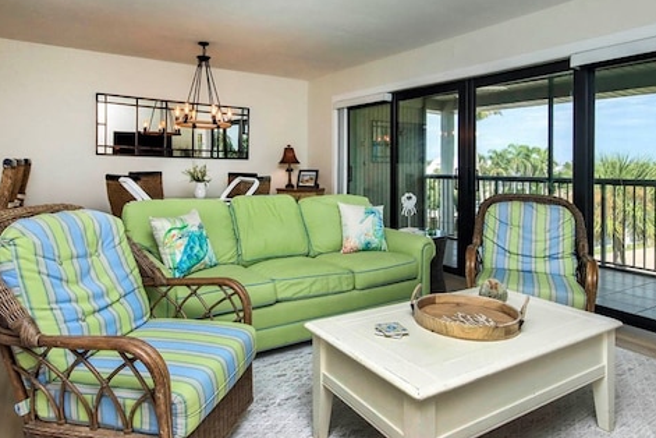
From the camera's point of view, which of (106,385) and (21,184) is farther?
(21,184)

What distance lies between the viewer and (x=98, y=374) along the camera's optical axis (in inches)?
53.1

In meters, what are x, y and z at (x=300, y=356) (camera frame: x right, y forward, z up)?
(-0.17, 2.74, -0.84)

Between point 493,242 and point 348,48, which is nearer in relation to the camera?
point 493,242

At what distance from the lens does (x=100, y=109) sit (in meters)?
5.15

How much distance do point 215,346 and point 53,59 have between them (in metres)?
4.69

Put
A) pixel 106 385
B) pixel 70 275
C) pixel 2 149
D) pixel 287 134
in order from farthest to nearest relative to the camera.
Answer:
pixel 287 134 → pixel 2 149 → pixel 70 275 → pixel 106 385

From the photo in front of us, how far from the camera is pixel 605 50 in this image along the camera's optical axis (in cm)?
323

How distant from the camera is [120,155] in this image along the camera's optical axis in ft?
17.4

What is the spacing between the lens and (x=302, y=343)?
9.70 ft

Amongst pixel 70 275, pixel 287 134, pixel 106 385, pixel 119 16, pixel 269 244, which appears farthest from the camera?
pixel 287 134

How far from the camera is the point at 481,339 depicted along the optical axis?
1701 mm

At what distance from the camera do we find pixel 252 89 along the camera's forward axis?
6178 millimetres

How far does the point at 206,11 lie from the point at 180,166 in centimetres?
246

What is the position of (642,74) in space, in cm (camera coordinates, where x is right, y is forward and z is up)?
(248, 348, 114)

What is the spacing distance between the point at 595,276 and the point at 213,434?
2.33 meters

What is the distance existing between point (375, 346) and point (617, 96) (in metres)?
3.26

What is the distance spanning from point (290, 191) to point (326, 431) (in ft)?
14.4

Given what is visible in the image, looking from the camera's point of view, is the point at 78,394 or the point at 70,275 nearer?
the point at 78,394

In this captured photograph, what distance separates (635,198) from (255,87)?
4714mm

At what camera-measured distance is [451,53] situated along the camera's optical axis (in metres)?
4.43

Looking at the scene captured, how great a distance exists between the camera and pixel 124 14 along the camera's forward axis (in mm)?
3777

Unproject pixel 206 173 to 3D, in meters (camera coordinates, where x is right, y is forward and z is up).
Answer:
(-1.59, 5.71, 0.60)
